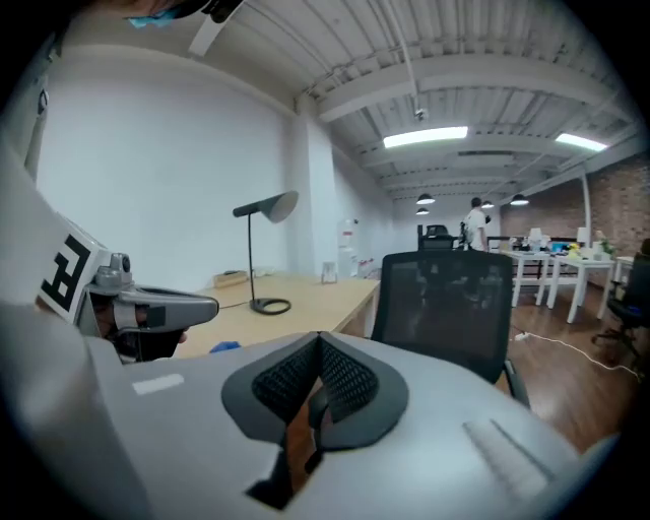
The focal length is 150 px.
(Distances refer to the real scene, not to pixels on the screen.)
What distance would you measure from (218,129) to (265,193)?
737 mm

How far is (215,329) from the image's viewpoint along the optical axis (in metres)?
0.469

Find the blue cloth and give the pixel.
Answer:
[224,346]

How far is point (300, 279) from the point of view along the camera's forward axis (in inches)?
45.41

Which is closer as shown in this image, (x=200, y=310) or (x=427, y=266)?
(x=200, y=310)

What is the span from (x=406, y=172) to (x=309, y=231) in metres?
4.373

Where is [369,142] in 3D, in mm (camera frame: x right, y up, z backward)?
(1036, 2522, -2816)

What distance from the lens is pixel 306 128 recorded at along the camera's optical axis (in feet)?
4.992

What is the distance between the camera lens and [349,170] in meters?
3.002

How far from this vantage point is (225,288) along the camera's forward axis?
0.979 meters

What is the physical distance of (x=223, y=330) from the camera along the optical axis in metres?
0.466

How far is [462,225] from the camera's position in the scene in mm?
1885

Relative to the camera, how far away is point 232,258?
3.873 feet

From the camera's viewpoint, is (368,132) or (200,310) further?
(368,132)

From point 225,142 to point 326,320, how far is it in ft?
5.120

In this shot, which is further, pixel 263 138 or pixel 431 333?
pixel 263 138

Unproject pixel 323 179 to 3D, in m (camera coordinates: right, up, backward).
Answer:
(0.021, 0.967, -1.762)

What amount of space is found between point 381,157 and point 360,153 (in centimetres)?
53.2
